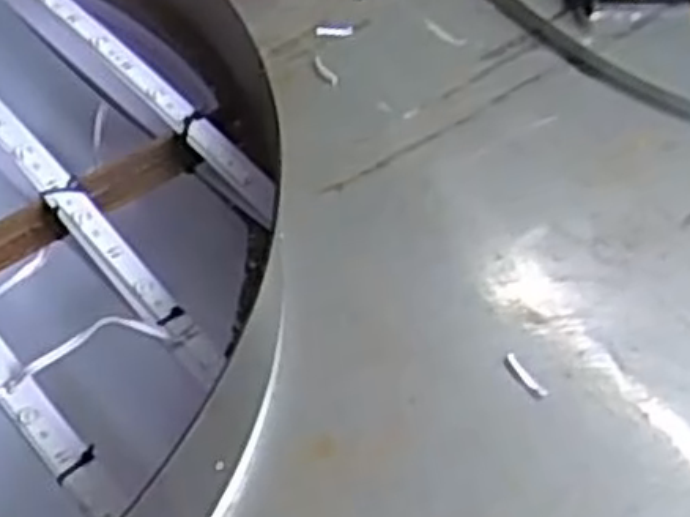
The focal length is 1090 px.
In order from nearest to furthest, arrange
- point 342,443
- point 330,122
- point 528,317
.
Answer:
point 342,443 → point 528,317 → point 330,122

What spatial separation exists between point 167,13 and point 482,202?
0.353 metres

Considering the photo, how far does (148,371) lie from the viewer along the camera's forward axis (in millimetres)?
880

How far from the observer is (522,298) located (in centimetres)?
95.9

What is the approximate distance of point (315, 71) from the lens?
3.737ft

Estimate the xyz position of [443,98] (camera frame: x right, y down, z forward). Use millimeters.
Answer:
(102, -165, 1124)

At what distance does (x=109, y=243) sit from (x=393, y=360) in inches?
10.04

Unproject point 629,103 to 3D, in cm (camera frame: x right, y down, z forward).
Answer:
(29.3, -16.0, 111.6)

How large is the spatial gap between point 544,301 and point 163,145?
354 millimetres

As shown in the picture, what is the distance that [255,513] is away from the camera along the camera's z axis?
0.782m

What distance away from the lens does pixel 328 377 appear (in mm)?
903

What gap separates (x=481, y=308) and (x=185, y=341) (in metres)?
0.289

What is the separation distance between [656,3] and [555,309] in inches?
20.07

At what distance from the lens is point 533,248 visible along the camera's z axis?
993 millimetres

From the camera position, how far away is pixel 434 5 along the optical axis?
123.5 cm

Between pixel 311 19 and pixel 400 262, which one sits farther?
pixel 311 19

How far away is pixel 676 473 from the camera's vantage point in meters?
0.860

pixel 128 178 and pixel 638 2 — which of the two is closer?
pixel 128 178

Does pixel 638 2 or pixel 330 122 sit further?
pixel 638 2

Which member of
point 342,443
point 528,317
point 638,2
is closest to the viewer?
point 342,443

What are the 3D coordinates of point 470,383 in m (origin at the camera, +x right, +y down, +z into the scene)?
(0.104, 0.103, 0.897)

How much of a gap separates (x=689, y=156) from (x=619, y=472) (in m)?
0.374

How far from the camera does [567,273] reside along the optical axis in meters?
0.975
